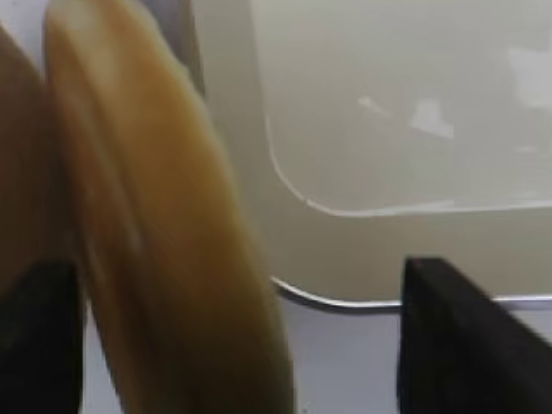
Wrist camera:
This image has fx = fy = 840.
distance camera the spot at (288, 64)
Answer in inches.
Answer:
7.4 in
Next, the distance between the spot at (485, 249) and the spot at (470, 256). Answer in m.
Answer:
0.004 m
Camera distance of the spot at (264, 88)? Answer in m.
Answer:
0.190 m
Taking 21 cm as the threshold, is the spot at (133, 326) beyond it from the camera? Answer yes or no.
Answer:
no
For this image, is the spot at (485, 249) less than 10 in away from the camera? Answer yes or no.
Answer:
yes
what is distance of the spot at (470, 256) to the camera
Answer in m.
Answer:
0.187 m
